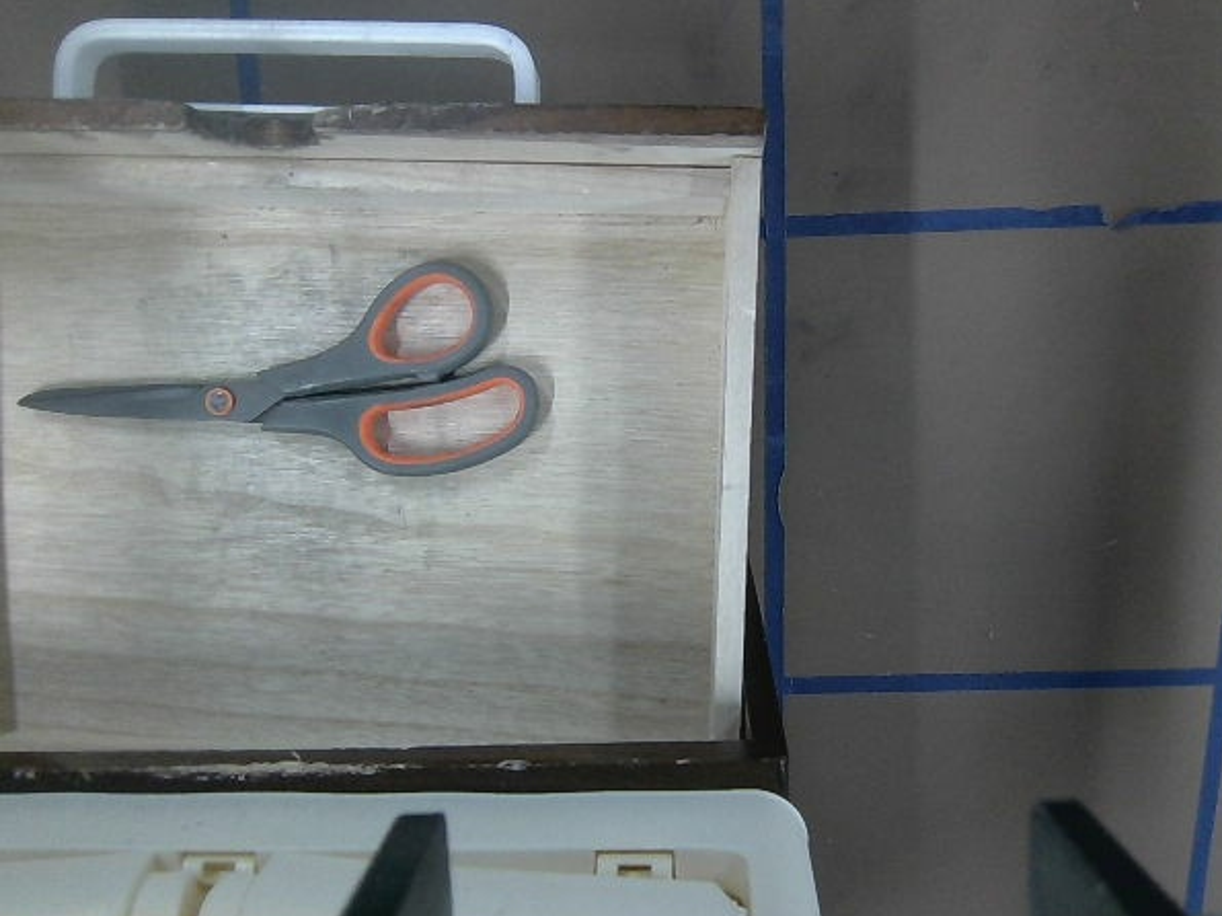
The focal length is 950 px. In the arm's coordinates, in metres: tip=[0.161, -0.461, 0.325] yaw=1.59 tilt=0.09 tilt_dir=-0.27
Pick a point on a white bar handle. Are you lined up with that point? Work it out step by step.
White bar handle: pixel (103, 40)
Where the gripper would land: (712, 551)
Offset right in the image ≈ -0.202 m
Offset up in the image ≈ 0.178 m
Image right, in the arm's axes = (cos(yaw), sin(yaw)) = (cos(1.59), sin(1.59)) = (-0.019, 1.000)
Image up, in the arm's axes = (-sin(yaw), cos(yaw)) = (-1.000, -0.019)
Move = offset right * image right + offset up * image up = -0.202 * (-0.019, 1.000) + 0.178 * (-1.000, -0.019) = (-0.174, -0.205) m
Target = tip + move = (0.161, -0.461) + (-0.174, -0.205) = (-0.013, -0.666) m
Length of the move = sqrt((-0.174)^2 + (-0.205)^2) = 0.269 m
Lined up (within 0.02 m)? 0.269 >= 0.02, so no
